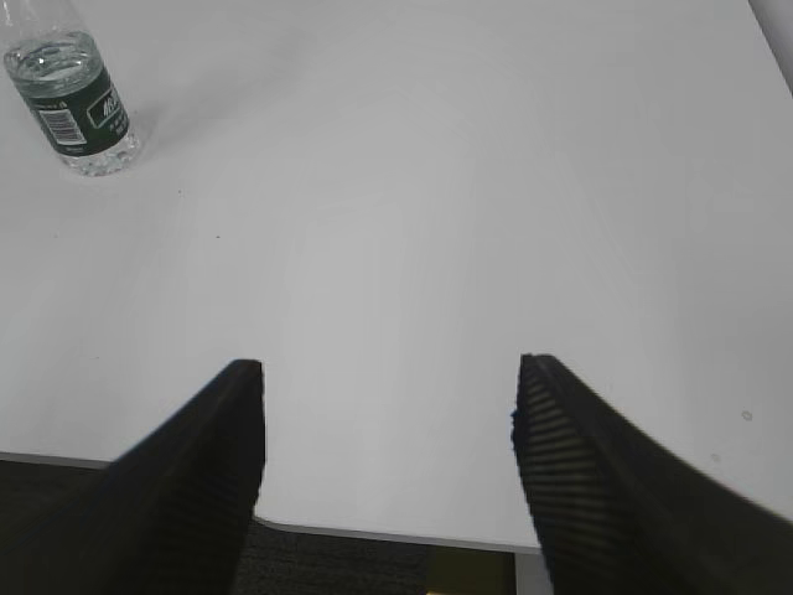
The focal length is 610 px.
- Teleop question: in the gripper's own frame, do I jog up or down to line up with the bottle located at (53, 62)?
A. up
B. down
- A.
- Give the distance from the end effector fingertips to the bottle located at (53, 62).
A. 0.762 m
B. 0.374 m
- B.
